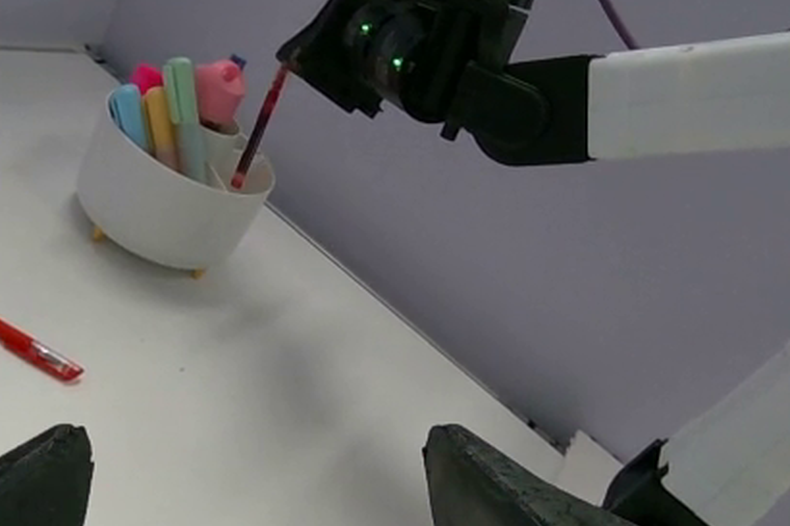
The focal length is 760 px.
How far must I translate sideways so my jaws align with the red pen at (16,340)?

6.4 in to the left.

